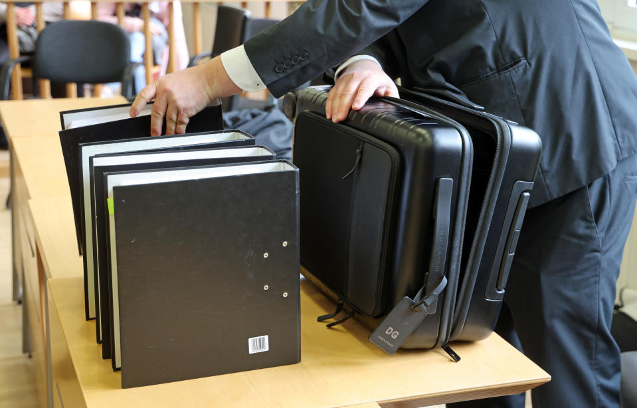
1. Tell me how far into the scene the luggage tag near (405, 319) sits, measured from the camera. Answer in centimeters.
170.3 centimeters
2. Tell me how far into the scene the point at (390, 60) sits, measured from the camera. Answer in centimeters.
217.3 centimeters
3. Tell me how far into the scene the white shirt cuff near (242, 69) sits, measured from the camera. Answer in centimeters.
186.7 centimeters
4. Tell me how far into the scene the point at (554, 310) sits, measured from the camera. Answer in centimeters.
205.9 centimeters
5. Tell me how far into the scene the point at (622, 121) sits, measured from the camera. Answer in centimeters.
203.1 centimeters
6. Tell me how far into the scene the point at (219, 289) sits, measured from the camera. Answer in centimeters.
164.5 centimeters
